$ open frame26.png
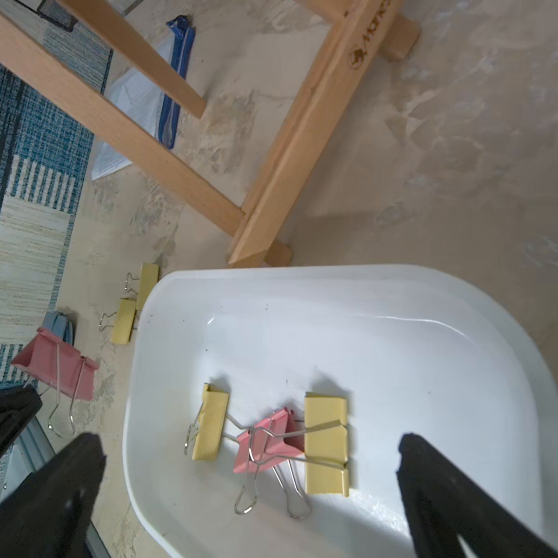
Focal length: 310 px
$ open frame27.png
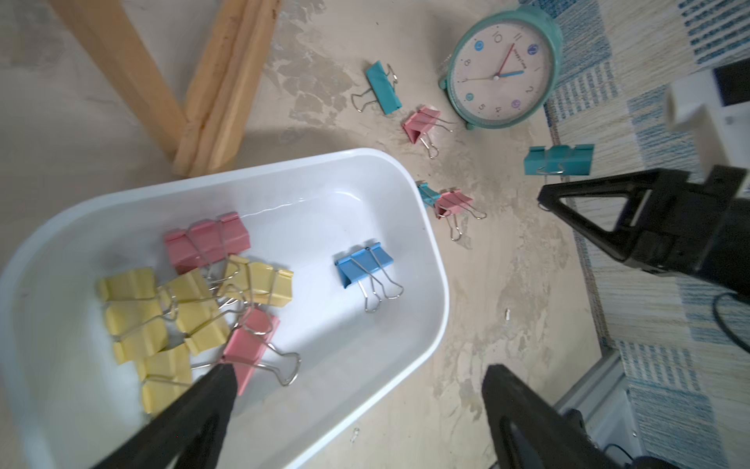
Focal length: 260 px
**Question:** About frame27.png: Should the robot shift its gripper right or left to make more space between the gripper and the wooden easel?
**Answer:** right

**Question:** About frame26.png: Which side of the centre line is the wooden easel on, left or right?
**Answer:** right

